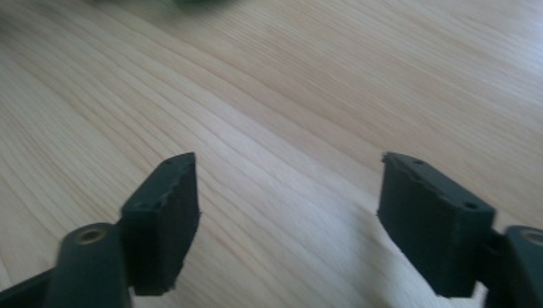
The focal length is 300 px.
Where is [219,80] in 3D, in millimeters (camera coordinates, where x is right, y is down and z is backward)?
(-29, -41, -166)

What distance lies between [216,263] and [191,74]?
0.11 meters

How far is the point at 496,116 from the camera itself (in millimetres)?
139

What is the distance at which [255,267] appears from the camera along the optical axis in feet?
0.38

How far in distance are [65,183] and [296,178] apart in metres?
0.11

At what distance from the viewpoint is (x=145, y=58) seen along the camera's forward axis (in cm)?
18.1

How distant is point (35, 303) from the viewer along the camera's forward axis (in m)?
0.06

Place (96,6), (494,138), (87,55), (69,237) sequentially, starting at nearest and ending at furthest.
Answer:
(69,237) → (494,138) → (87,55) → (96,6)

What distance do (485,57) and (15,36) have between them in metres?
0.30

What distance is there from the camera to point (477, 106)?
0.14m

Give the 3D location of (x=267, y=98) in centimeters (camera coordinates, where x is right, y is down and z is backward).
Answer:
(-0.2, -2.9, -15.7)

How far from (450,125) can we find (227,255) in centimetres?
11.5

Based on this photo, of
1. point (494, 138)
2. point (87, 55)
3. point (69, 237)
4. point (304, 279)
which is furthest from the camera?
point (87, 55)

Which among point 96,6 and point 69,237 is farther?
point 96,6

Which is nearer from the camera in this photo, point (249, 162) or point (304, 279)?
point (304, 279)

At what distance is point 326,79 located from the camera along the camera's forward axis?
0.16 metres

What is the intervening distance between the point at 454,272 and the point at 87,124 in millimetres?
175

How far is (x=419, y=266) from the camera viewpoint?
79 millimetres

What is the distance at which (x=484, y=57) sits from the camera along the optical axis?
0.16 meters

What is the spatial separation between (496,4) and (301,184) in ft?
0.52

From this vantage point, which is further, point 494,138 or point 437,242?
point 494,138

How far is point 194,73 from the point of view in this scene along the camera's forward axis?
0.17m

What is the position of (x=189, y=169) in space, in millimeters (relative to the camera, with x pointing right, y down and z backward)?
(-24, 5, -85)
